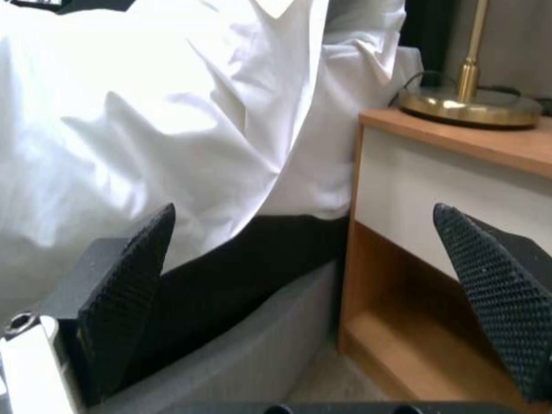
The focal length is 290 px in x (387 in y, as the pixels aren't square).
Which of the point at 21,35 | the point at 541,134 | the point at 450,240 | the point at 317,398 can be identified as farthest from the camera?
the point at 317,398

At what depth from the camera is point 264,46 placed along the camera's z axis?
34.3cm

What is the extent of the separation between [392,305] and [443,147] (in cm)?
39.3

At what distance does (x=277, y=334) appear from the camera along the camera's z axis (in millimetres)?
546

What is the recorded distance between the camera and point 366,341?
0.642 meters

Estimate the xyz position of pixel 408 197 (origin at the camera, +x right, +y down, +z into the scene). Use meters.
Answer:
(0.227, -0.012, 0.491)

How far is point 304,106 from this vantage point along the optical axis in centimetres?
36.2

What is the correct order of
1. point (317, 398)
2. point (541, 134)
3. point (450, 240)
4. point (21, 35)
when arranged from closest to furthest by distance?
point (450, 240) → point (21, 35) → point (541, 134) → point (317, 398)

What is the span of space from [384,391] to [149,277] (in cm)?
65.3

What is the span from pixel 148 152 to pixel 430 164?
407 mm

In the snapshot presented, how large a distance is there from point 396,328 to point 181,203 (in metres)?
0.565

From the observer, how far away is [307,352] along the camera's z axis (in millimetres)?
652

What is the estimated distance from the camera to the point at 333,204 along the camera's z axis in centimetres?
56.5

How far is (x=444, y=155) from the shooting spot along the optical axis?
434mm

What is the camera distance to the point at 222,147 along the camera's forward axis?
0.339 m

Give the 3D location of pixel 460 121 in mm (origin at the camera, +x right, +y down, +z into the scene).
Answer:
(300, -104, 463)

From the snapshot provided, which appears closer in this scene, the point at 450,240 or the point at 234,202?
the point at 450,240

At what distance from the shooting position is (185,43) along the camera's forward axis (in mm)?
333

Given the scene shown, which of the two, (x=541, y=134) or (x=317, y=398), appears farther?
(x=317, y=398)

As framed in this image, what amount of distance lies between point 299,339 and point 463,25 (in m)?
0.626

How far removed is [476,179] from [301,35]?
0.289 metres

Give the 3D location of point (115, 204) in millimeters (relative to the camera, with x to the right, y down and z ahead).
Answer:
(-162, -2, 290)
